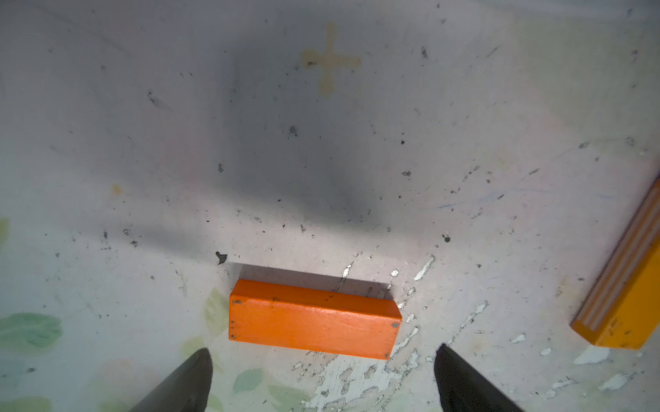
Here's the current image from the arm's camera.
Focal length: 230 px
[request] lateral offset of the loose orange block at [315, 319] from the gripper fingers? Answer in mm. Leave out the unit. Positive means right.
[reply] -4
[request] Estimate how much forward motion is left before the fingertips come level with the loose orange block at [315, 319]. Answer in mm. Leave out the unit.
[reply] 24
